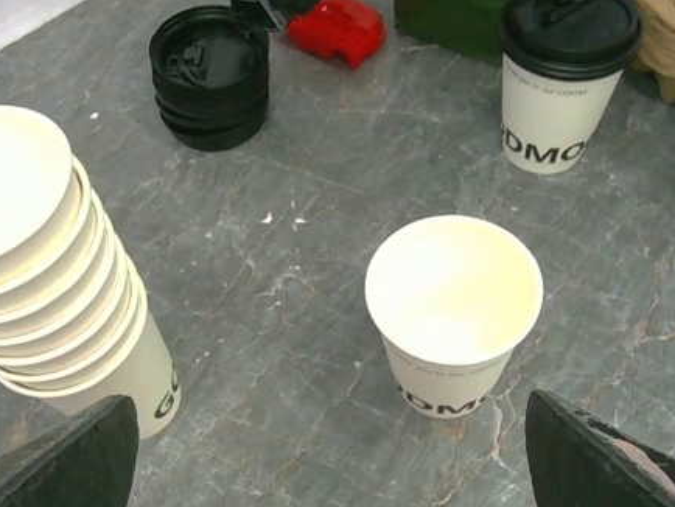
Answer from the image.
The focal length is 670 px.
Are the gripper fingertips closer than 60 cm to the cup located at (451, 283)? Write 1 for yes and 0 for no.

1

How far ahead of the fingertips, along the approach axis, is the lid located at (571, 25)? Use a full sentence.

Along the tool axis, the lid located at (571, 25) sits beyond the tool tip by 32.7 cm.

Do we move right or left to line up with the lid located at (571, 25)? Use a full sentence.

The lid located at (571, 25) is positioned to the gripper's right.

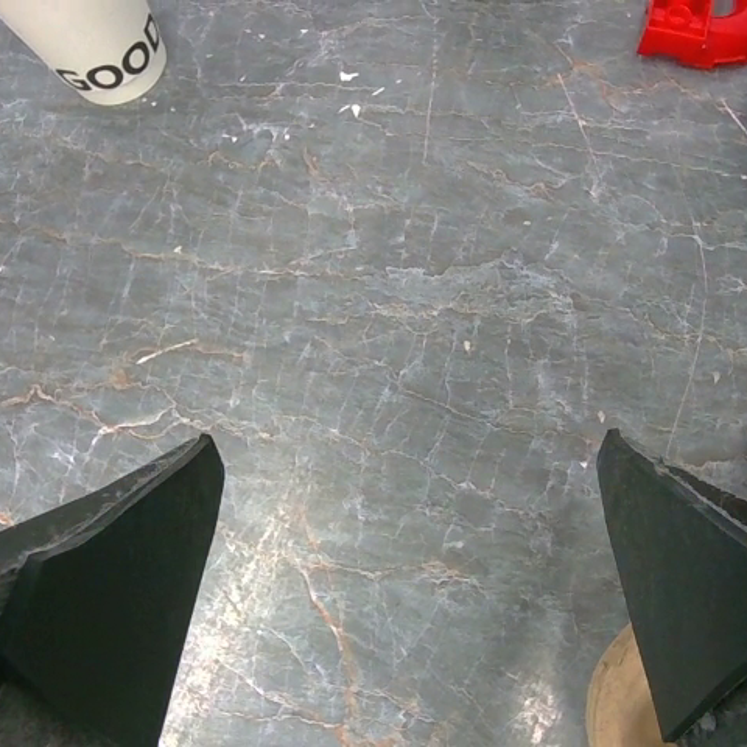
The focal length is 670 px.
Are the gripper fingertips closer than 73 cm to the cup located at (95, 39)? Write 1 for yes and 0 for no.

1

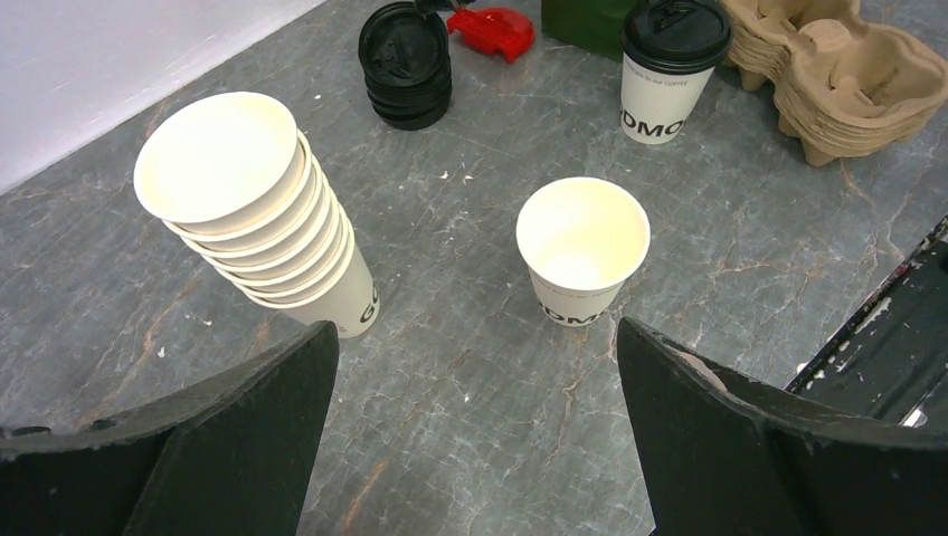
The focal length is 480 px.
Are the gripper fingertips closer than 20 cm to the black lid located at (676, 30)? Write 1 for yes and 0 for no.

0

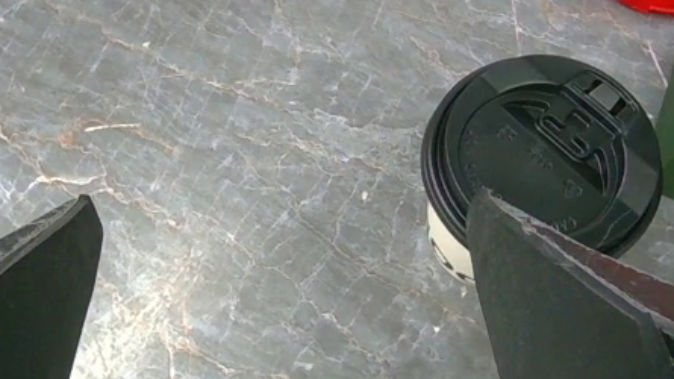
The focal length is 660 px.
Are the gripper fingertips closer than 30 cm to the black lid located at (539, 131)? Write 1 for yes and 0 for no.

1

